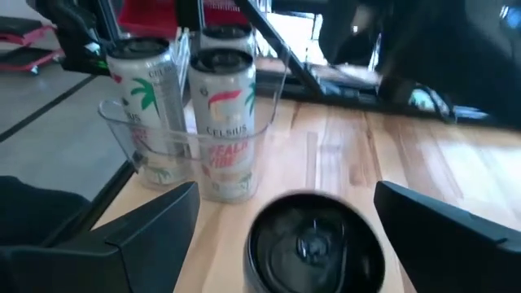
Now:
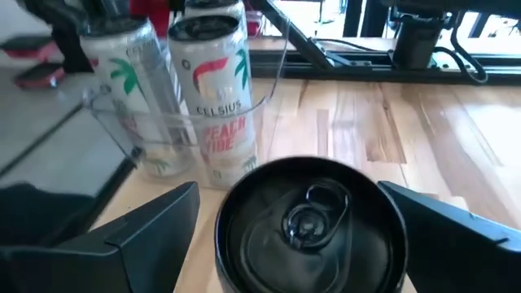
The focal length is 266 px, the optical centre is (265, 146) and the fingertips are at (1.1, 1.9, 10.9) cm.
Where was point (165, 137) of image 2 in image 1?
[170, 150]
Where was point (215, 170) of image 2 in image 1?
[214, 183]
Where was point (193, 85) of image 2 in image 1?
[207, 110]
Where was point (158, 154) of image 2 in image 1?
[161, 163]
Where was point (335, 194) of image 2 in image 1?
[334, 224]
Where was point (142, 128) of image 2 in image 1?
[152, 140]
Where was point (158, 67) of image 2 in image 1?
[173, 88]
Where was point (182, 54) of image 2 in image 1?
[202, 82]
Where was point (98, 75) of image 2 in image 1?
[119, 90]
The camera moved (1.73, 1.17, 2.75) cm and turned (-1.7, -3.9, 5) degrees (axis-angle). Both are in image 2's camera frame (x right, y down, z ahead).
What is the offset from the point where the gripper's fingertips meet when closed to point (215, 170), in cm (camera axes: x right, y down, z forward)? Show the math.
Same point in image 1: (214, 183)
Lens distortion: small
Corrected for the turn = (214, 183) rotated by (1.7, 3.9, -5) degrees = (236, 178)
Disparity in x = 236 - 215 = 21 px
Pixels from centre = 236 - 265 = -29 px
Depth = (focal length · move right - pixels from centre · move ahead) / disparity = (266 · 1.73 - (-29) · 2.75) / 21 = (460.18 - (-79.75)) / 21 = 539.93 / 21 = 25.7 cm
Right of the camera = (x - centre x) · depth / focal length = (215 - 265) · 25.7 / 266 = -4.8 cm
Down from the camera = (y - centre y) · depth / focal length = (170 - 146) · 25.7 / 266 = 2.3 cm
From the fingertips = (right, down, depth) - fingertips = (-4.8, 2.3, 25.7) - (1.1, 1.9, 10.9) = (-5.9, 0.4, 14.8) cm
If I closed now, would that point be between the fingertips? no
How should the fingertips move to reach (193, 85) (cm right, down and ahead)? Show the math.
Same point in image 1: (207, 110)
Lens distortion: small
Corrected for the turn = (207, 110) rotated by (1.7, 3.9, -5) degrees = (222, 107)
Disparity in x = 222 - 193 = 29 px
Pixels from centre = 222 - 265 = -43 px
Depth = (focal length · move right - pixels from centre · move ahead) / disparity = (266 · 1.73 - (-43) · 2.75) / 29 = (460.18 - (-118.25)) / 29 = 578.43 / 29 = 19.9 cm
Right of the camera = (x - centre x) · depth / focal length = (193 - 265) · 19.9 / 266 = -5.4 cm
Down from the camera = (y - centre y) · depth / focal length = (85 - 146) · 19.9 / 266 = -4.6 cm
From the fingertips = (right, down, depth) - fingertips = (-5.4, -4.6, 19.9) - (1.1, 1.9, 10.9) = (-6.5, -6.5, 9.0) cm
If I closed now, would that point be between the fingertips? no
